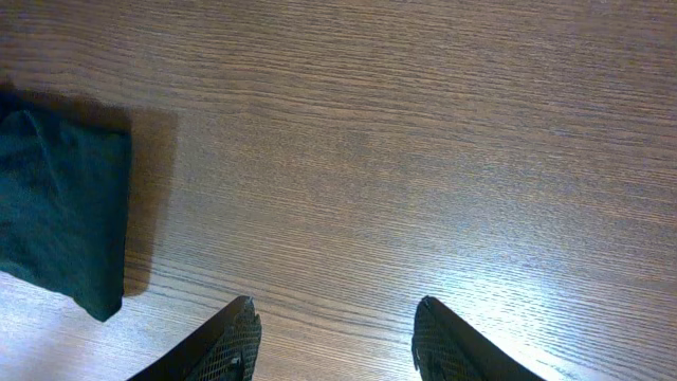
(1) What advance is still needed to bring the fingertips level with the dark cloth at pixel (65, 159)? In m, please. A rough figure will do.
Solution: 0.18
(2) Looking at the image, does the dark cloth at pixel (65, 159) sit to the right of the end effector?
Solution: No.
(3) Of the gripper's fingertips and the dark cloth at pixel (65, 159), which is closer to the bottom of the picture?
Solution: The gripper's fingertips.
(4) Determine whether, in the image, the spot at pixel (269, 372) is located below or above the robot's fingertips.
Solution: Below.
